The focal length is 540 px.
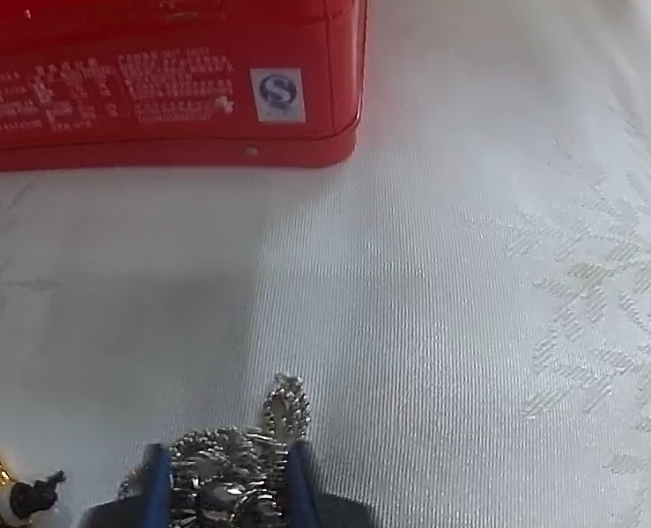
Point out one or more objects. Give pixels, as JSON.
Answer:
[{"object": "silver chain necklace", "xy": [239, 503]}]

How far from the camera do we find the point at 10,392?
13.1cm

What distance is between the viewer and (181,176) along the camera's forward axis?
180 millimetres

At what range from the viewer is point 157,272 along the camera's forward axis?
0.15 meters

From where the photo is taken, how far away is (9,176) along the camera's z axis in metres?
0.19

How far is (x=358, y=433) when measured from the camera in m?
0.12

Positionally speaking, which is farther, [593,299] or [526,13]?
[526,13]

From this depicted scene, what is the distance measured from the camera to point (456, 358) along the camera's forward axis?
0.14 m

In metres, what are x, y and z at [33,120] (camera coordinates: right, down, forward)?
(-0.101, -0.054, 0.168)

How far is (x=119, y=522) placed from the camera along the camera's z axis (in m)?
0.08

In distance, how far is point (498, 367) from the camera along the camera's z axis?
0.13 metres

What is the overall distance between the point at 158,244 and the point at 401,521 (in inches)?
4.23

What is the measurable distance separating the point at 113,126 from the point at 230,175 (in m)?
0.04

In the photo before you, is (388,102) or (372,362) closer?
(372,362)

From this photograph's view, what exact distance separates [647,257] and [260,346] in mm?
126

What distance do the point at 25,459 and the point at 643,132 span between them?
9.79 inches

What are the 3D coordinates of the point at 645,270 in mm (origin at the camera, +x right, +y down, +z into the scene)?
(102, -1, 151)

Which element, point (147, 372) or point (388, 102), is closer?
point (147, 372)
